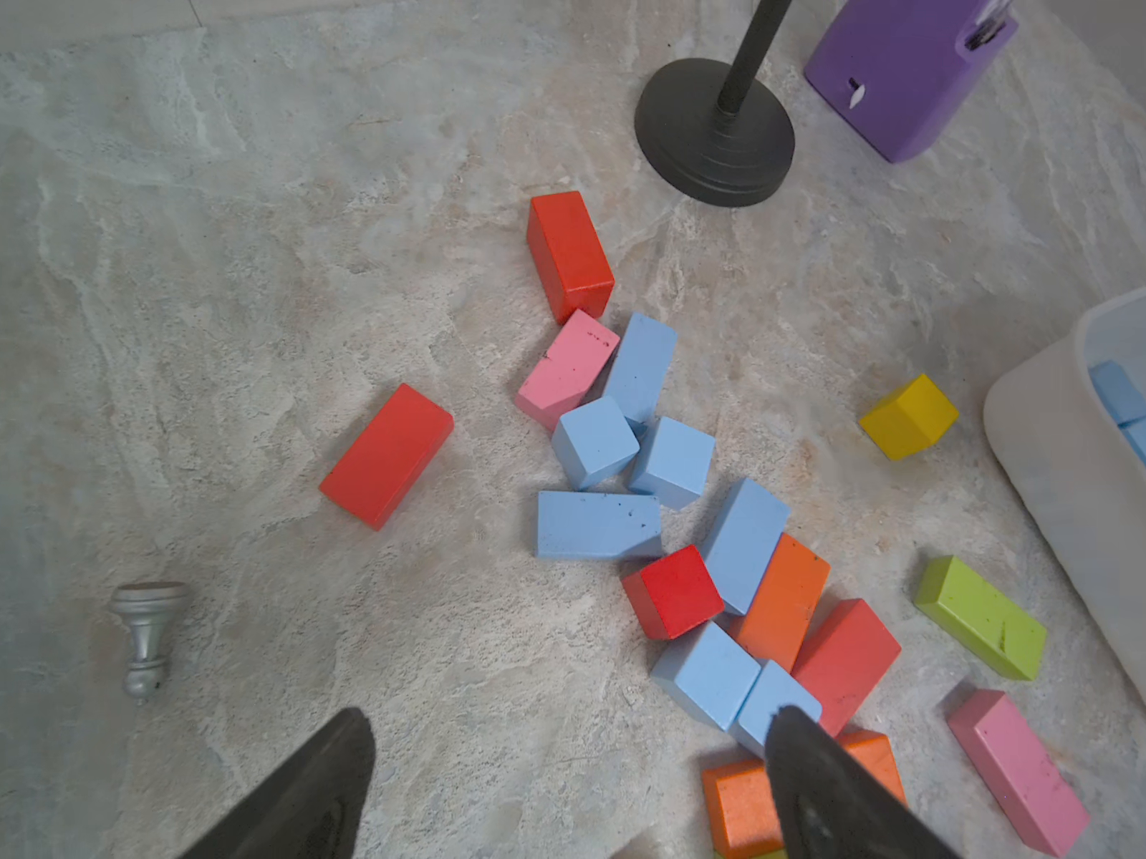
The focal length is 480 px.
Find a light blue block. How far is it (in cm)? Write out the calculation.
Location: (704, 672)
Edge pixels: (681, 705), (737, 643)
Span in pixels = sqrt((737 - 681)^2 + (705 - 643)^2) = 84 px
Actual span ≈ 3.3 cm
Distance = focal length * actual span / span in pixels = 480 * 3.3 / 84 = 18.9 cm
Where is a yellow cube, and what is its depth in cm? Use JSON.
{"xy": [915, 416], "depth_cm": 25.4}
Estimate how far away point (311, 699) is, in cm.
19.1
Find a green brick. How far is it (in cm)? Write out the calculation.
Location: (967, 606)
Edge pixels: (963, 644), (1003, 594)
Span in pixels = sqrt((1003 - 963)^2 + (644 - 594)^2) = 64 px
Actual span ≈ 3.3 cm
Distance = focal length * actual span / span in pixels = 480 * 3.3 / 64 = 24.8 cm
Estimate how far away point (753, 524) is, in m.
0.233
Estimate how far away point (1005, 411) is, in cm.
27.6
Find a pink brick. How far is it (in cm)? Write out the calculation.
Location: (1048, 815)
Edge pixels: (993, 792), (1048, 755)
Span in pixels = sqrt((1048 - 993)^2 + (792 - 755)^2) = 66 px
Actual span ≈ 3.1 cm
Distance = focal length * actual span / span in pixels = 480 * 3.1 / 66 = 22.5 cm
